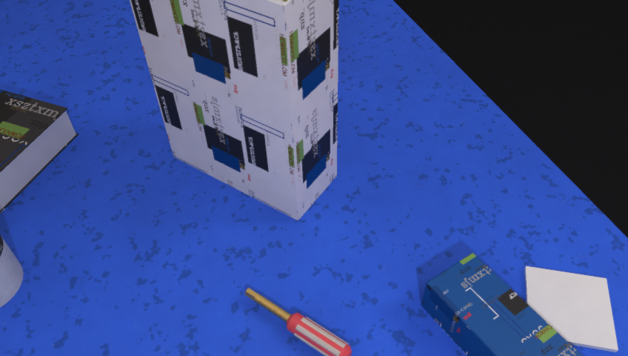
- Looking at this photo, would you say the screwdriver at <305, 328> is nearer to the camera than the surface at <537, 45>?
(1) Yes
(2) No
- 1
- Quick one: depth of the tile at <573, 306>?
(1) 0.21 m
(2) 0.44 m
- 2
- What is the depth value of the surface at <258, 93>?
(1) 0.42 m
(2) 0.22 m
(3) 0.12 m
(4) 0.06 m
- 1
